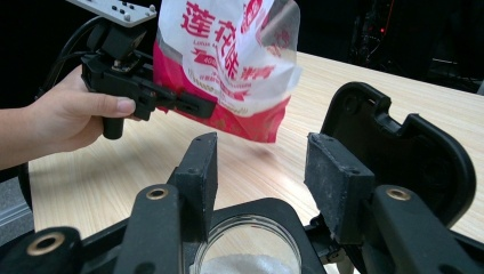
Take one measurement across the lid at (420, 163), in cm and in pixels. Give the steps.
Physical size ≈ 7.1 cm
Edge pixels: (329, 107), (474, 196)
Size in pixels = √((474 − 329)² + (196 − 107)²) = 170 px
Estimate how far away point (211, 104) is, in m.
0.258
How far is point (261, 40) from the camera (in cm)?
19.9
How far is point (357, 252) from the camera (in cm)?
9.5
